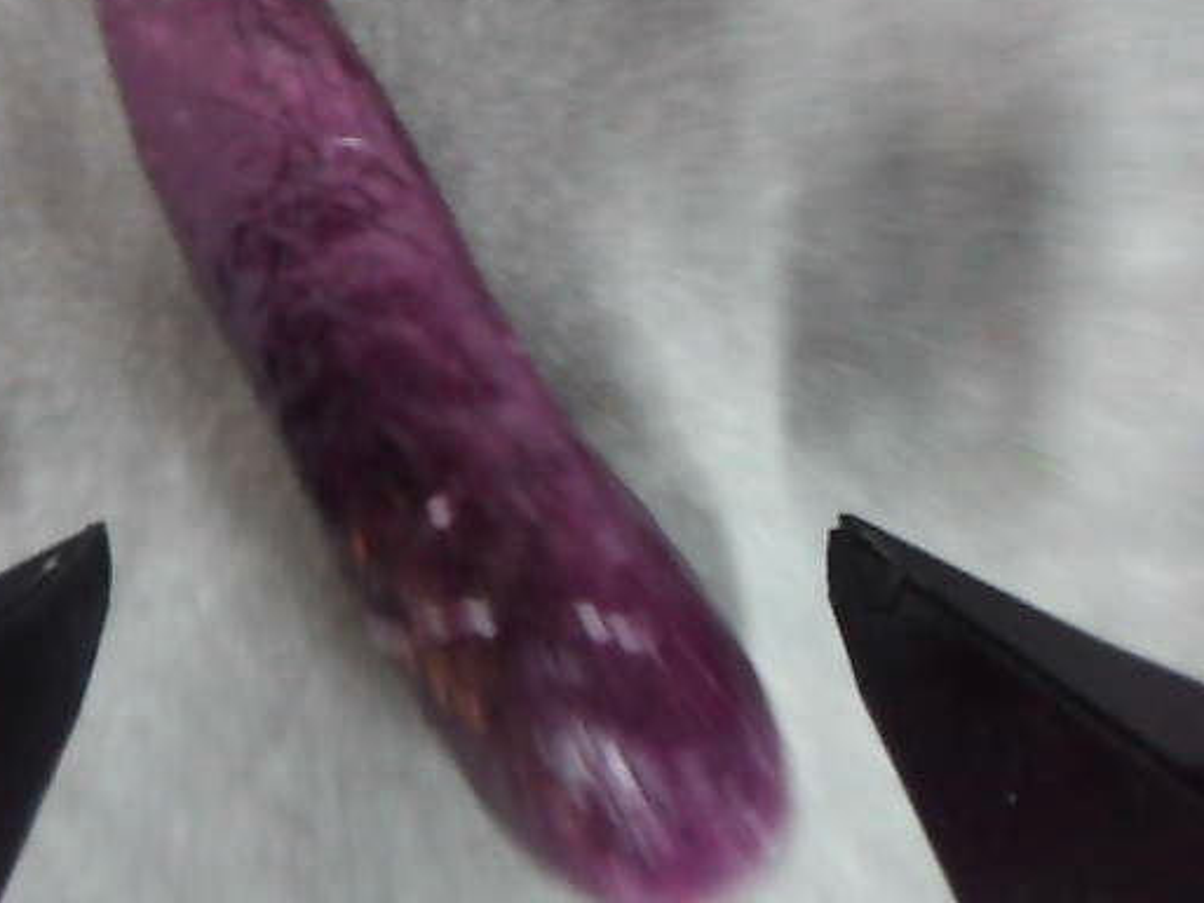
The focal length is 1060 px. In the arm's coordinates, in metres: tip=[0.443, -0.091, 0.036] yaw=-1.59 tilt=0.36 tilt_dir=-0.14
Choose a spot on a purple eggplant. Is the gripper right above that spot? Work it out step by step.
Purple eggplant: pixel (407, 362)
Spot straight below the gripper: (472, 556)
Offset right in the picture: about -0.007 m
Offset up in the picture: about 0.025 m
Picture right, in the arm's axes = (cos(yaw), sin(yaw)) = (cos(-1.59), sin(-1.59)) = (-0.019, -1.000)
Picture up, in the arm's axes = (-sin(yaw), cos(yaw)) = (1.000, -0.019)
Move = offset right * picture right + offset up * picture up = -0.007 * (-0.019, -1.000) + 0.025 * (1.000, -0.019) = (0.025, 0.007) m
New position = tip + move = (0.443, -0.091) + (0.025, 0.007) = (0.468, -0.084) m
Length of the move = sqrt(0.025^2 + 0.007^2) = 0.026 m
Lined up (within 0.02 m)? 0.026 >= 0.02, so no
